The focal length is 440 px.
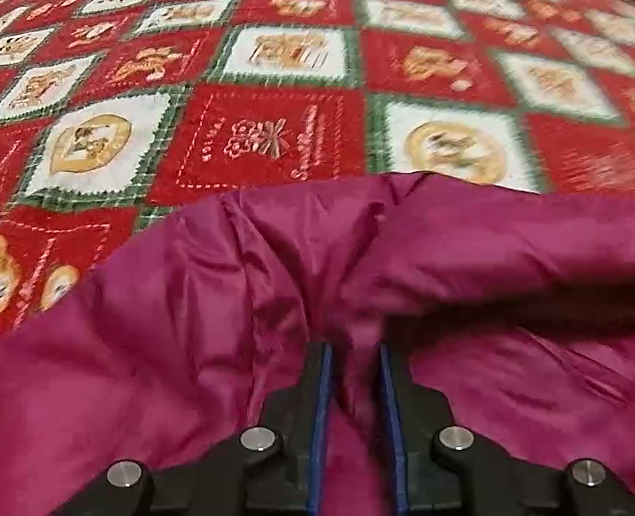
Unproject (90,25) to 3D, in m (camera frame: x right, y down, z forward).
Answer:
(-0.208, -0.203, 0.315)

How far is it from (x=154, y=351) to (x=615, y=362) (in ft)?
0.47

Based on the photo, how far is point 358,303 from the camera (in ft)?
0.38

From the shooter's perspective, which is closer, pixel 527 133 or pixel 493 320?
pixel 493 320

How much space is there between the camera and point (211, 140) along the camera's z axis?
0.675 feet

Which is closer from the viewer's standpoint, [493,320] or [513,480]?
[513,480]

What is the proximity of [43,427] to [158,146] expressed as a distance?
147 millimetres

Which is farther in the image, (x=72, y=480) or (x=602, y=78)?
(x=602, y=78)

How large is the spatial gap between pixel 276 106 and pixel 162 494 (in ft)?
0.65

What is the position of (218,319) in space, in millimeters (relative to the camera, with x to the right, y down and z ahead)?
(-28, 18, 123)

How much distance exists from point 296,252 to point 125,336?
5.8 centimetres

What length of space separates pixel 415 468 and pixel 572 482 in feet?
0.10

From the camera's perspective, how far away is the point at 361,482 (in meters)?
0.09

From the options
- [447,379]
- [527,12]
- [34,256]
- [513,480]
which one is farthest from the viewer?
[527,12]

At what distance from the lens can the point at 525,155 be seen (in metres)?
0.20

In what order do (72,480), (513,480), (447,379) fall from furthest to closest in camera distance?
(447,379)
(72,480)
(513,480)

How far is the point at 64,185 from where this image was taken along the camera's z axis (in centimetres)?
18.8

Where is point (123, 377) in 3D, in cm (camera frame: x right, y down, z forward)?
(-5.7, 3.5, 11.7)

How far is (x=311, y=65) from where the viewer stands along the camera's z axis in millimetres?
251

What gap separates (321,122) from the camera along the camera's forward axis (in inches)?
8.42

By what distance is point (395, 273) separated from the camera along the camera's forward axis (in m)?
0.11

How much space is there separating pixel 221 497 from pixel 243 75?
0.763ft

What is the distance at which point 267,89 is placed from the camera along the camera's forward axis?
9.14 inches
